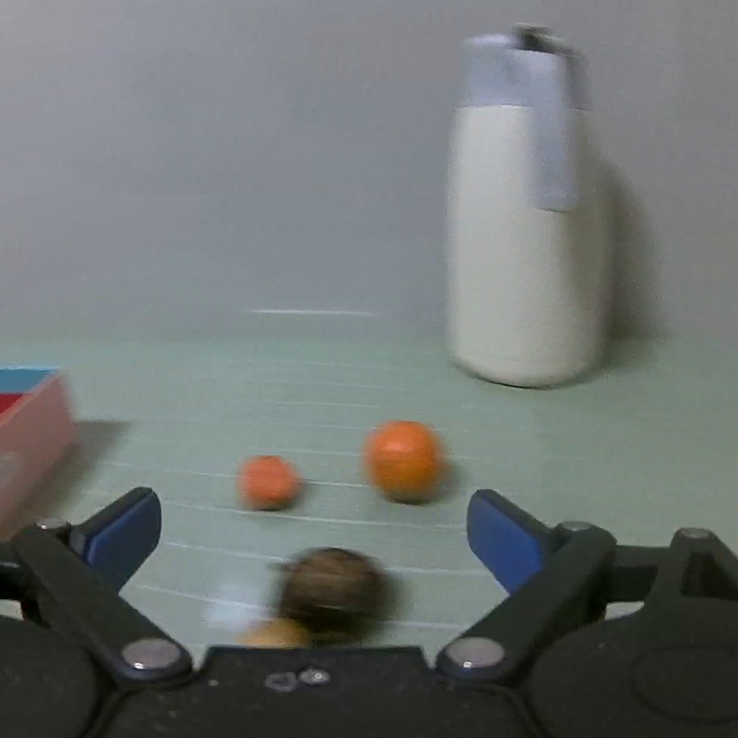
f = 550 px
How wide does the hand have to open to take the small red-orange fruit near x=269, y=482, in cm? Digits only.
3.7

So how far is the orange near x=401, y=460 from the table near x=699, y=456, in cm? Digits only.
20.5

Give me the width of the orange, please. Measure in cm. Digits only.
4.5

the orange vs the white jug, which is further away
white jug

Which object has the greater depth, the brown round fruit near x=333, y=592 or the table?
table

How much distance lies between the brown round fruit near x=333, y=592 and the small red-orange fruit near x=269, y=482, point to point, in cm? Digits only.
10.0

